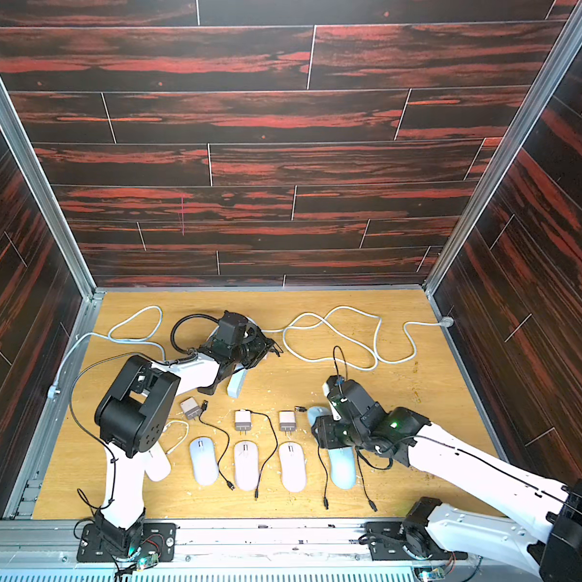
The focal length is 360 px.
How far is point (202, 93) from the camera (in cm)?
78.4
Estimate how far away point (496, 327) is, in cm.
93.7
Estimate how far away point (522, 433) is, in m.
0.852
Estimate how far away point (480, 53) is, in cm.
73.6
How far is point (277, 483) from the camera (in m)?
0.833
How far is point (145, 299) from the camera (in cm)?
122.3
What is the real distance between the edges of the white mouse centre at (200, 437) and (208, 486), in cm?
11.1
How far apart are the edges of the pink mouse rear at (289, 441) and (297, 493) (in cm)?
11.7
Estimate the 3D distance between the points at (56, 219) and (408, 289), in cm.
114.5
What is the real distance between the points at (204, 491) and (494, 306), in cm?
87.3
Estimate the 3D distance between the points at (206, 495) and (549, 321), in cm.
85.2
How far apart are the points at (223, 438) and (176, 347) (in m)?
0.260
